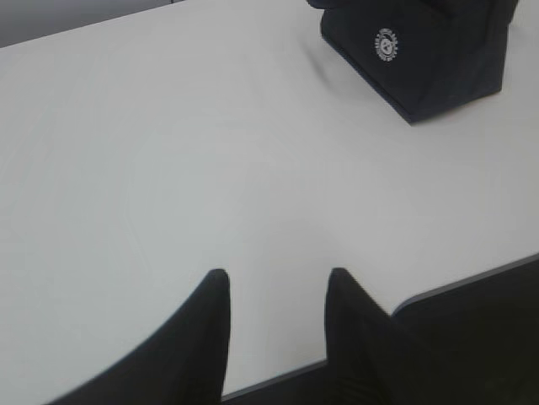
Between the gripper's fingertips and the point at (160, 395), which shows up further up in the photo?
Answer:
In the photo, the gripper's fingertips appear further up.
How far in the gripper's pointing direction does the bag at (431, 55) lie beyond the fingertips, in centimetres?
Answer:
32.3 centimetres ahead.
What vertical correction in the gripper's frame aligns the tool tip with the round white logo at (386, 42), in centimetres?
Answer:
It's 6.1 centimetres up in the gripper's frame.
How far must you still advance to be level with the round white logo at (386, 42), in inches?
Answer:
15.2 inches or so.
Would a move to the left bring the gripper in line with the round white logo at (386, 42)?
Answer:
No.
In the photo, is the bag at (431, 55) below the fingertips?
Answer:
No.
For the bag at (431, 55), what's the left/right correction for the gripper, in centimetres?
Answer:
Approximately 15.1 centimetres to the right.
